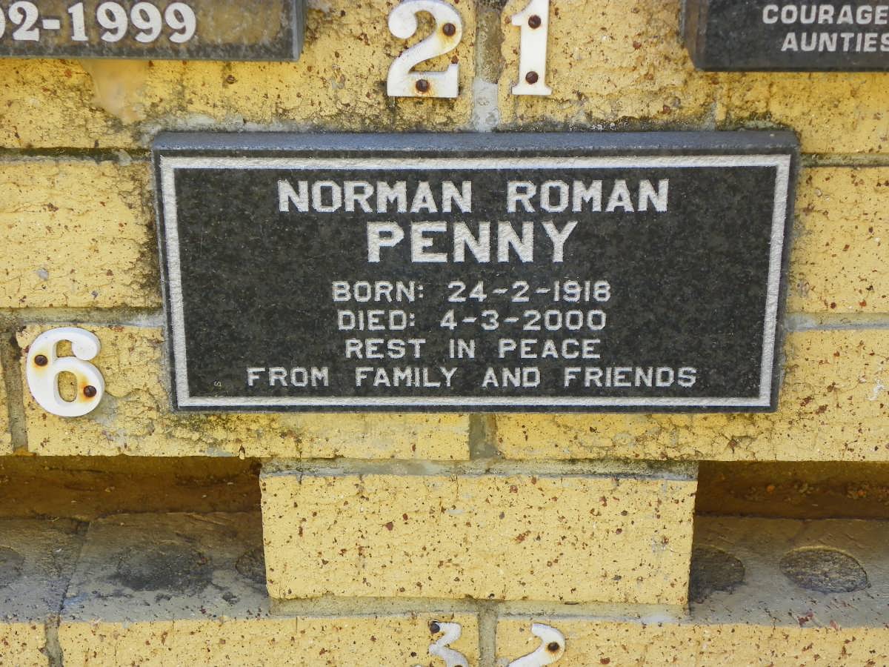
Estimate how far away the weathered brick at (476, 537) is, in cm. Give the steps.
Opposite edges: (261, 534), (691, 540)
Actual size ~ 24.1 cm
Apparent size = sqrt((691 - 261)**2 + (540 - 534)**2) = 430 px
Focal length ~ 1820 px
Distance = focal length * actual size / apparent size = 1820 * 24.1 / 430 = 102.0 cm
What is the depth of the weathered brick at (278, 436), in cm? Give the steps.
Opposite edges: (24, 406), (469, 417)
Actual size ~ 24.2 cm
Apparent size = sqrt((469 - 24)**2 + (417 - 406)**2) = 445 px
Distance = focal length * actual size / apparent size = 1820 * 24.2 / 445 = 99.0 cm
